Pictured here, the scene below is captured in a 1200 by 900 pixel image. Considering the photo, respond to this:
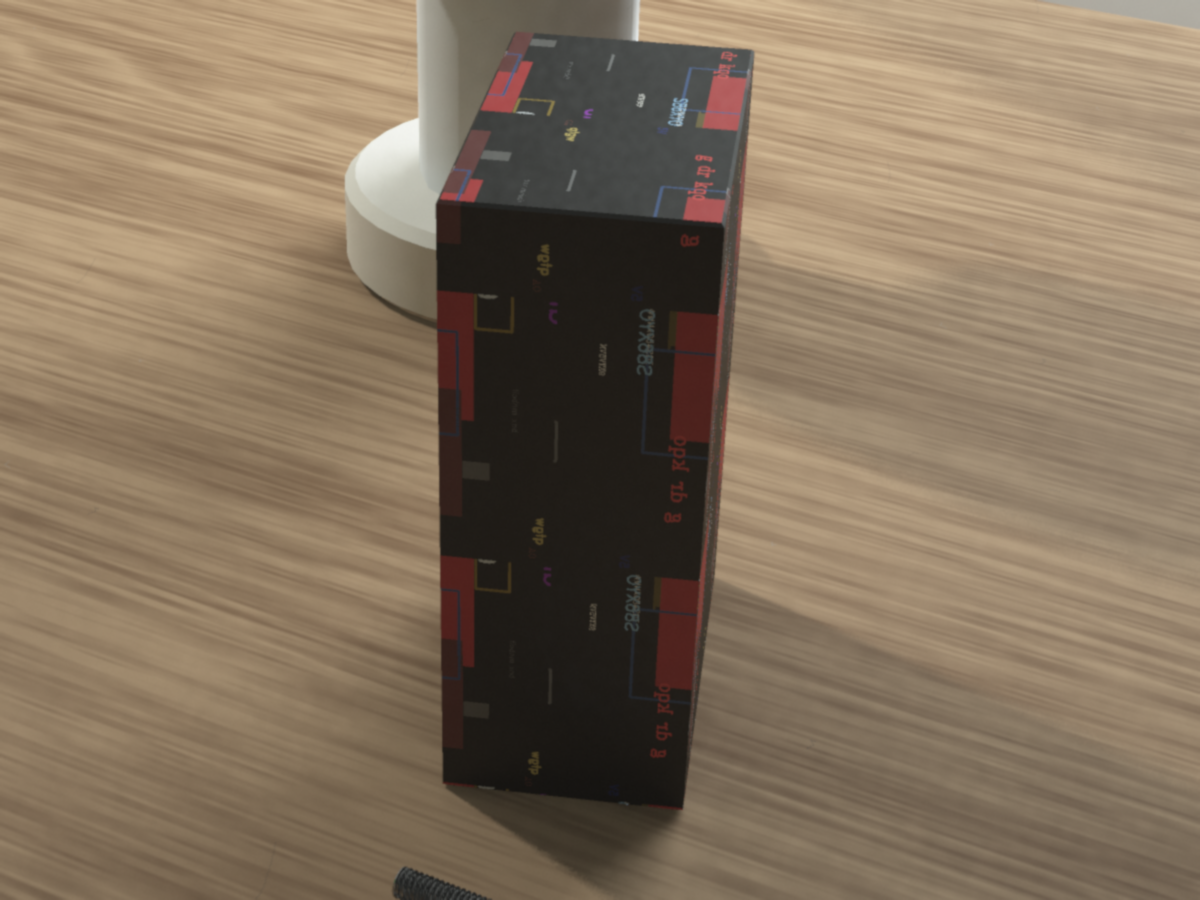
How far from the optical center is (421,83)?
2.359 ft

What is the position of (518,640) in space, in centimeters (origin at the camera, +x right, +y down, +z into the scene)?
(-1.9, 4.5, 48.4)

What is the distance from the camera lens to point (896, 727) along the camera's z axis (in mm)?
537

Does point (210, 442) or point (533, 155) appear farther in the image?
point (210, 442)

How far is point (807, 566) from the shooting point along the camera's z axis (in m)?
0.598

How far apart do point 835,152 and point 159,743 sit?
1.454ft

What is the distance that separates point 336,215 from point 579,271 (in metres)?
0.375

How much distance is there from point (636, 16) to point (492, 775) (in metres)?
0.311

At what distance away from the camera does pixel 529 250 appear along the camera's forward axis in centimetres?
42.9

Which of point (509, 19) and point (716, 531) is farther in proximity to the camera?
point (509, 19)

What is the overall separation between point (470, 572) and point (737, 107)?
125mm

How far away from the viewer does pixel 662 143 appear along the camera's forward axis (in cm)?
45.4

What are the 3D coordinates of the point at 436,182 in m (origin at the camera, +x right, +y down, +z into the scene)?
(-0.058, -0.096, 0.724)

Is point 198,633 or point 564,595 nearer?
point 564,595

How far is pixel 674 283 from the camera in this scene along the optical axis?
42.9 cm

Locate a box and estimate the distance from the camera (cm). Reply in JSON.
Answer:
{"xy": [585, 411], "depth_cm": 44.8}

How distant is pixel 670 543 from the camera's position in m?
0.464

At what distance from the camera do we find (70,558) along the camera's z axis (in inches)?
23.22
